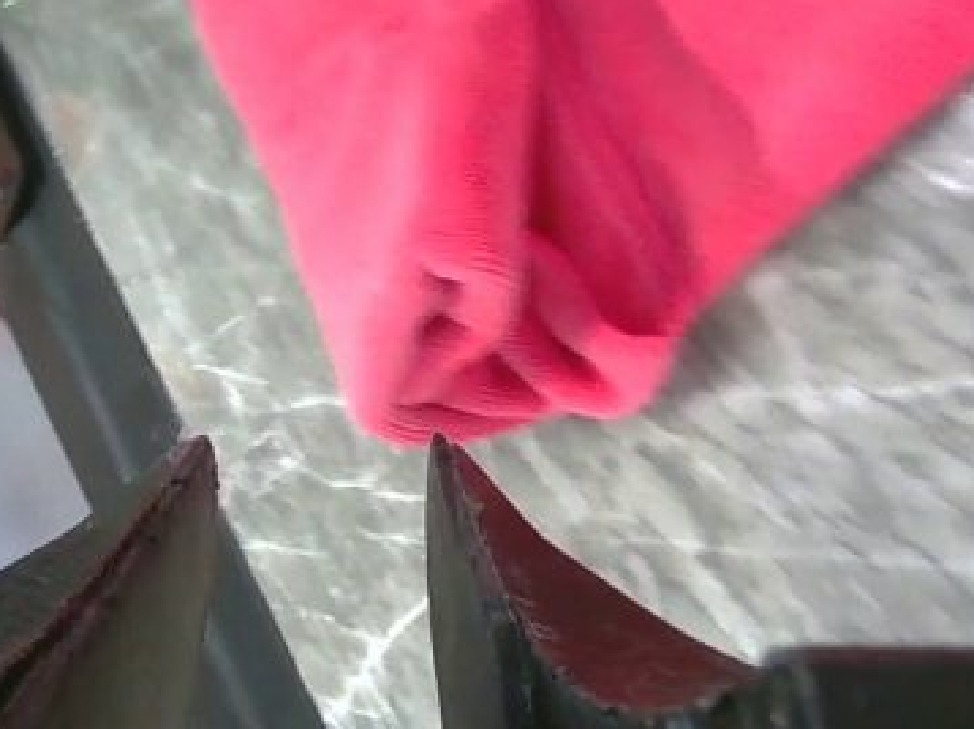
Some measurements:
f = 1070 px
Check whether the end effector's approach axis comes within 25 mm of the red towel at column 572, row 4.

No.

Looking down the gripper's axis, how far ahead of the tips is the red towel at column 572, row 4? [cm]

11.0

